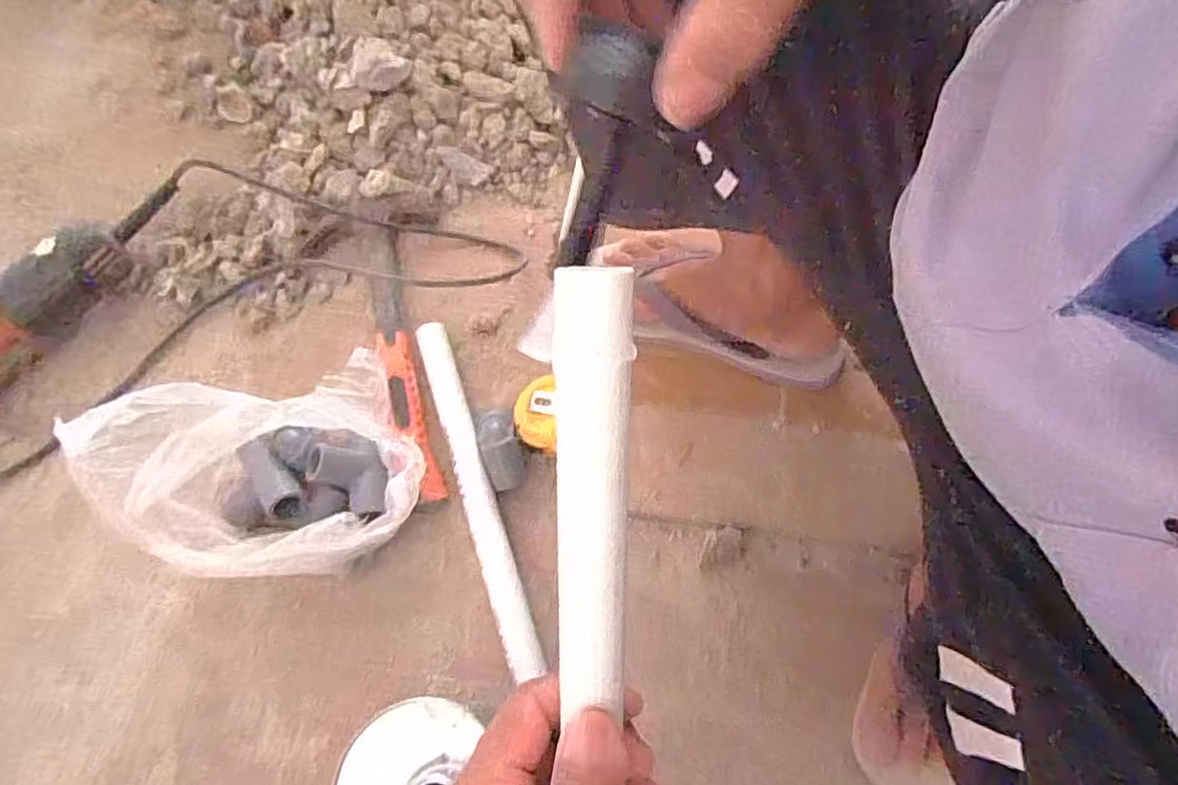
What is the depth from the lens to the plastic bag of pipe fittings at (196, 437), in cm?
49.9
